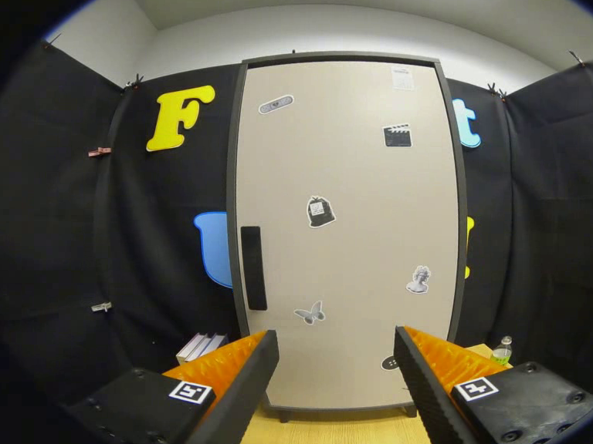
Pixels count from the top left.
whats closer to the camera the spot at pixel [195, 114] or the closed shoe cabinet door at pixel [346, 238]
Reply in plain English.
The closed shoe cabinet door at pixel [346, 238] is closer.
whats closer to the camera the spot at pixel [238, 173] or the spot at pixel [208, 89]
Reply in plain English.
The spot at pixel [238, 173] is closer.
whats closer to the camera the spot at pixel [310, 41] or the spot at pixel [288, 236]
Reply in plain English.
The spot at pixel [288, 236] is closer.
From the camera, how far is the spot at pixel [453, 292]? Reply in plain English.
355 mm from the camera.
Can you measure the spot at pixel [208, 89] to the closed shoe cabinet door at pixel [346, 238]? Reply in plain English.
My estimate is 937 mm.
